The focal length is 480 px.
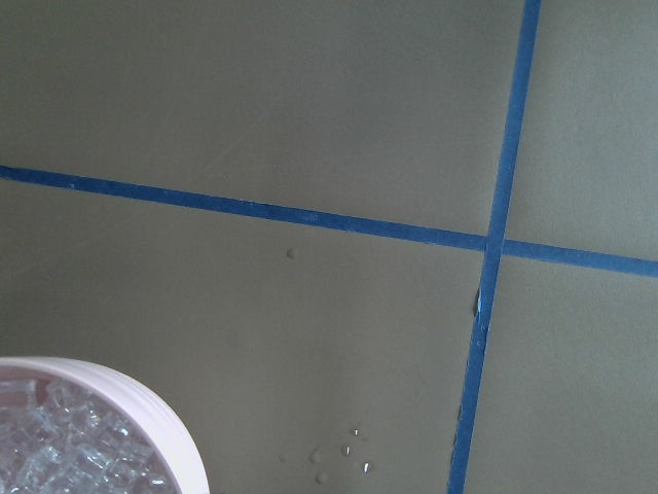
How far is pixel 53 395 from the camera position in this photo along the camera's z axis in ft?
0.942

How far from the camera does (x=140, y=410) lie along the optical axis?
23.9 centimetres

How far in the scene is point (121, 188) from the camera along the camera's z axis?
0.328 metres

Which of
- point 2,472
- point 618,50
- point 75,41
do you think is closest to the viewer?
point 2,472

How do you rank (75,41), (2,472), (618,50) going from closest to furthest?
(2,472) < (618,50) < (75,41)

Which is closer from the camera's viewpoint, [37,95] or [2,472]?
[2,472]

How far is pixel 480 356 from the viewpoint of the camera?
1.013ft

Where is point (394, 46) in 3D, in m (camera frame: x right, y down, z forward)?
(0.042, -0.131, 0.314)

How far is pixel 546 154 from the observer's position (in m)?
0.306

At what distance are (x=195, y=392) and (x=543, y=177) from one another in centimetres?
27.0

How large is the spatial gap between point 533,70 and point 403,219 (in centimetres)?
12.7

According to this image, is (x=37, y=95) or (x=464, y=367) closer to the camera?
(x=464, y=367)

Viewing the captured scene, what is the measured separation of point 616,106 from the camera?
303 millimetres

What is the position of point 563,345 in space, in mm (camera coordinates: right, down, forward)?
(150, 64, 305)

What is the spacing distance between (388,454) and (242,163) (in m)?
0.217

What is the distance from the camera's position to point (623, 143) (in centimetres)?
30.3

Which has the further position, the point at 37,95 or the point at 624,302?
the point at 37,95

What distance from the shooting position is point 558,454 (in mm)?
305

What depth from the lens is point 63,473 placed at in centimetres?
27.7

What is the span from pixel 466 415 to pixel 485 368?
0.108 ft

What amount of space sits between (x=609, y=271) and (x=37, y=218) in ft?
1.266

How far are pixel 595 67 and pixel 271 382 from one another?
294mm

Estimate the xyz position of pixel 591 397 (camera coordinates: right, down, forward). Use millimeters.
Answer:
(167, 97, 303)
